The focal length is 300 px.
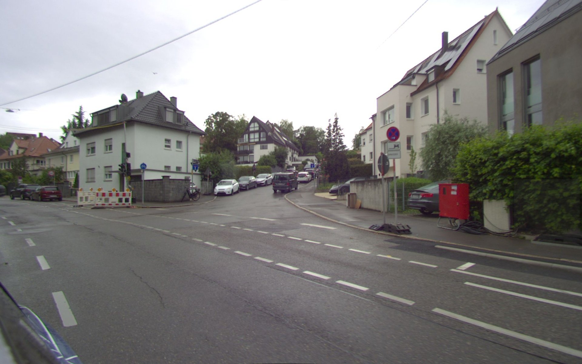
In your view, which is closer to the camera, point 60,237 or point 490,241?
point 490,241

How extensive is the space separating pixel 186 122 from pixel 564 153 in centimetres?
3462

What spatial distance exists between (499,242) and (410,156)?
18.1 m

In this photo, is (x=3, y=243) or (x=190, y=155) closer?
(x=3, y=243)

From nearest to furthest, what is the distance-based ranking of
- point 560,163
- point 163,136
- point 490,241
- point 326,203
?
point 560,163
point 490,241
point 326,203
point 163,136

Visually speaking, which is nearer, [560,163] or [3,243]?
[560,163]

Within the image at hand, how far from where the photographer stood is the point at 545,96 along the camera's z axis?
46.0ft

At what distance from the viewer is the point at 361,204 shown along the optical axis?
16223 mm

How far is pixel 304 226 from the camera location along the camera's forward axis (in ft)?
33.2

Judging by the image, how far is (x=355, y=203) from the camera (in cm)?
1697

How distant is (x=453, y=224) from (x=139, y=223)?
446 inches

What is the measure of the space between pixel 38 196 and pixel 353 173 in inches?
1305

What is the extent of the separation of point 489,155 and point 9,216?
71.2ft

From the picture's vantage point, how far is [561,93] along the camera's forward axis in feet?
43.3

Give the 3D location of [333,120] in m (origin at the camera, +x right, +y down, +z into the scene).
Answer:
(5.68, -7.07, 36.24)

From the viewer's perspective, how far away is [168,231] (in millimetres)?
9524

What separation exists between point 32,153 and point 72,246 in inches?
2904

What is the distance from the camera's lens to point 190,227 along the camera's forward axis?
10916 millimetres

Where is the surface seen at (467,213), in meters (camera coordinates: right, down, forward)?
(5.04, 0.86, 8.40)

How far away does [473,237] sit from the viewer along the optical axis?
792cm

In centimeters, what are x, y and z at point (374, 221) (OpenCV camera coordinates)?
(313, 141, 1074)

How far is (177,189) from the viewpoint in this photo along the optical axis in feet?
75.7

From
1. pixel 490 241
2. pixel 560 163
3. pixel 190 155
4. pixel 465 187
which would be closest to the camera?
pixel 560 163
